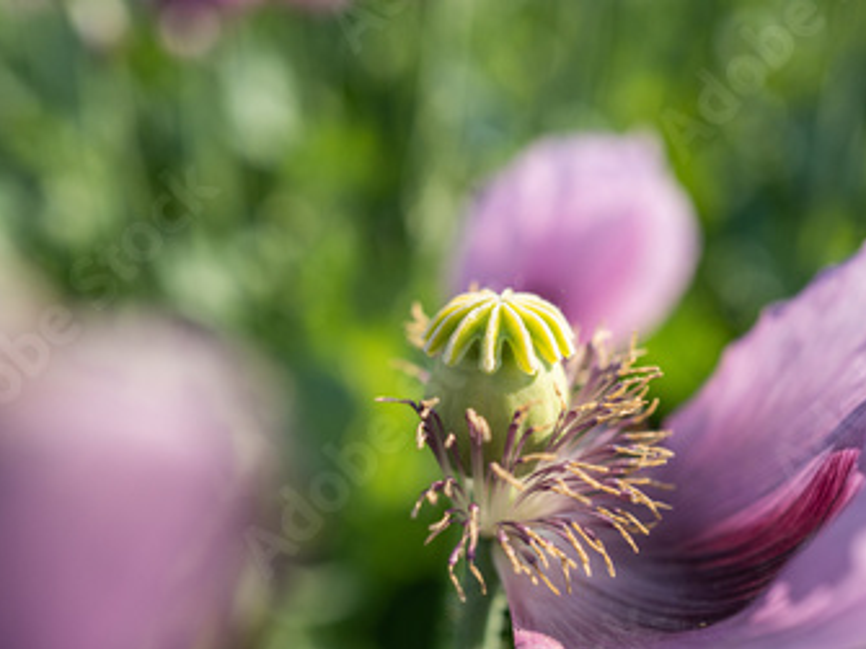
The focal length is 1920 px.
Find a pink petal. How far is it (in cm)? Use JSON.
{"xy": [585, 231], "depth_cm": 24.7}
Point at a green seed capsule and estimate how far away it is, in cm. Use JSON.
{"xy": [500, 363], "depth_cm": 21.1}
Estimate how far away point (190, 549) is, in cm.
13.4
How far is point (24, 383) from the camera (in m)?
0.137
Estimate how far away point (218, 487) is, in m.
0.136
